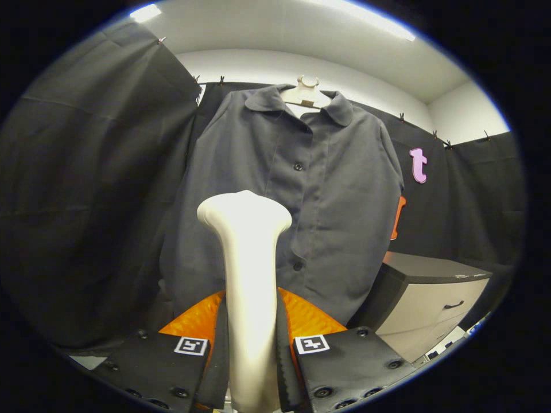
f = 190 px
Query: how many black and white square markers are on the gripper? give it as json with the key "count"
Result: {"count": 2}
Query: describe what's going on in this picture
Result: a gripper with orange and black fingers is holding a white, steamer-like tool up in front of a dark grey button-up shirt on a hanger. black cloth is hung around the space, with a pink letter t on it, and there's a small cabinet on the right.
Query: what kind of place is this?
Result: an indoor space curtained off with black cloth
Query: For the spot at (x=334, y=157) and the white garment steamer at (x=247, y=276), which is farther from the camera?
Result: The spot at (x=334, y=157)
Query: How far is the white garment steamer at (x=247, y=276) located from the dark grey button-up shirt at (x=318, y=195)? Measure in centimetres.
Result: 26.3 cm
